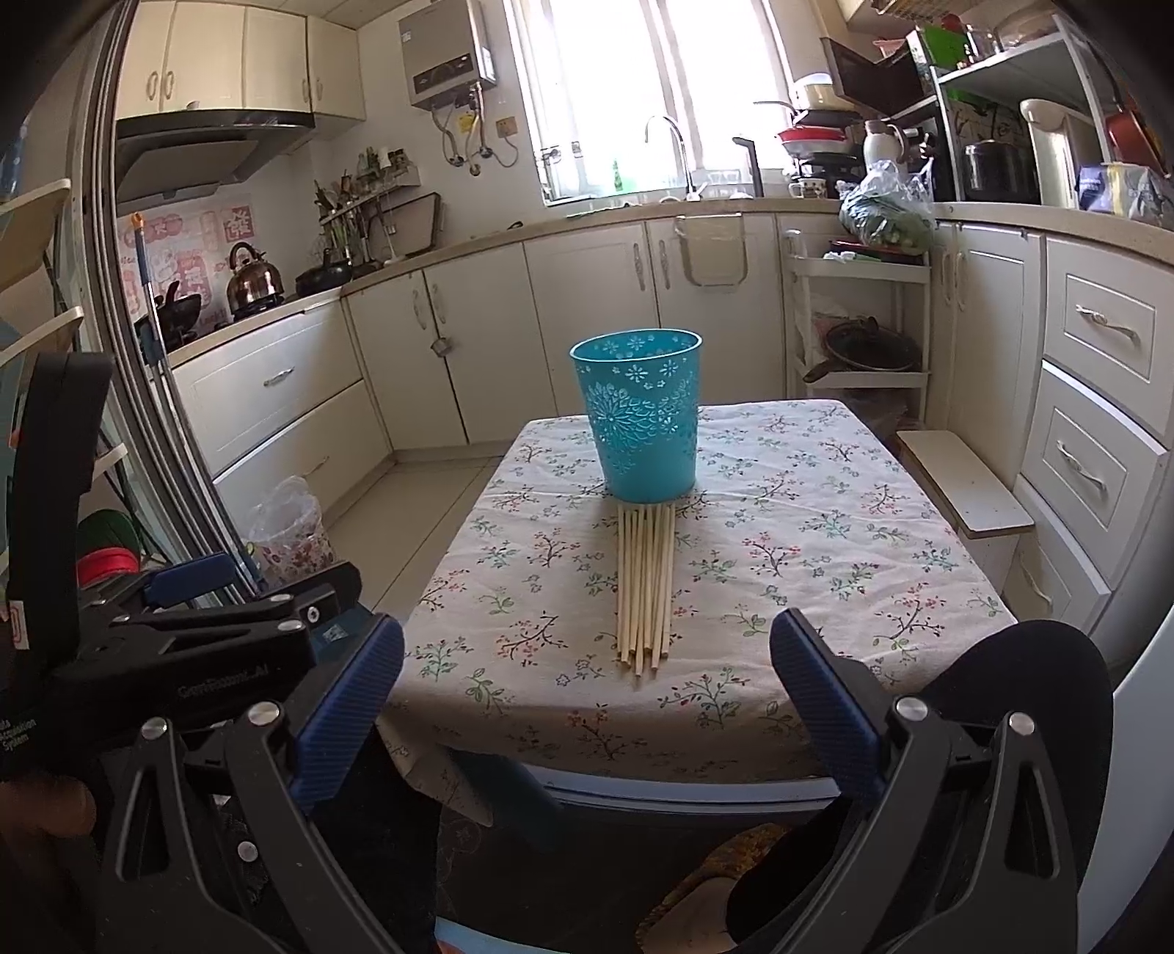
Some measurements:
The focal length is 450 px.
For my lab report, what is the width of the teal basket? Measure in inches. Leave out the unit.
4.2
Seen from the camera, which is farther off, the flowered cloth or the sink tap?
sink tap
